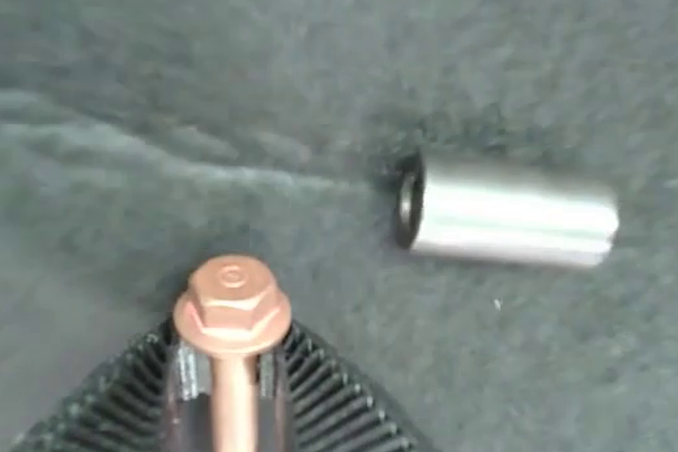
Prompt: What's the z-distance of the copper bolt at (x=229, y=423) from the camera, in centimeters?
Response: 12.4

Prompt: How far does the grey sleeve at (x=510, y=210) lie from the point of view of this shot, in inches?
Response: 4.2

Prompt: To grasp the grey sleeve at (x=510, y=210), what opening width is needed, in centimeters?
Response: 1.8

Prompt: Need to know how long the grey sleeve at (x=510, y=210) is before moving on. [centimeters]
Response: 3.9

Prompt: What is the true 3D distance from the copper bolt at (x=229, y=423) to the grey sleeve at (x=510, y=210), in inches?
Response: 2.7

